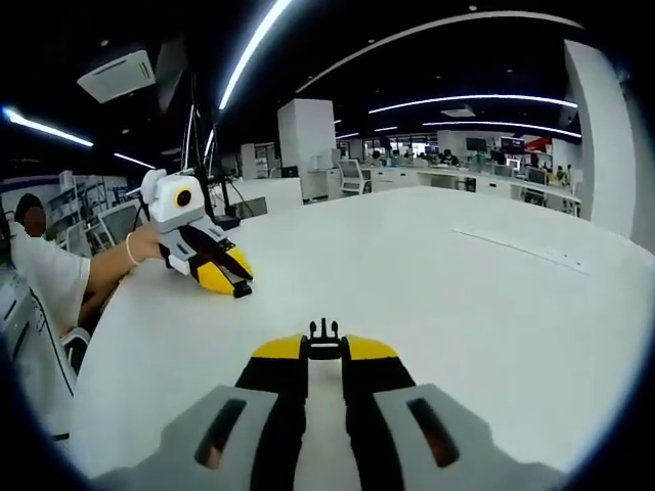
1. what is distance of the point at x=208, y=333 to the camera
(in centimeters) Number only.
16.1
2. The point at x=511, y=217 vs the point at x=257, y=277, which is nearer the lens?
point at x=257, y=277
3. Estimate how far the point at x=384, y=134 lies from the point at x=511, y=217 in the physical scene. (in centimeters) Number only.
550.1
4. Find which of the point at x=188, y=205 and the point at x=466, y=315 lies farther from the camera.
point at x=188, y=205
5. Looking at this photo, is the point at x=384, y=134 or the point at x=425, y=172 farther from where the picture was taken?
point at x=384, y=134
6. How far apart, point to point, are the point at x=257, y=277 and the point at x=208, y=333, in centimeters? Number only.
10.4
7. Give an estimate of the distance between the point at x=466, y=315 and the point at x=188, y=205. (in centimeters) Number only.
33.7
